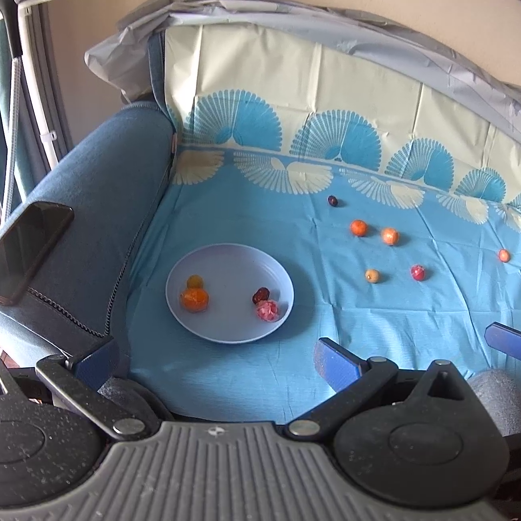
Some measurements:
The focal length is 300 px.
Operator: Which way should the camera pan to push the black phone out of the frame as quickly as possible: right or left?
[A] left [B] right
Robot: B
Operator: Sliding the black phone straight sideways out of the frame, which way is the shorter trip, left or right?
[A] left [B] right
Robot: A
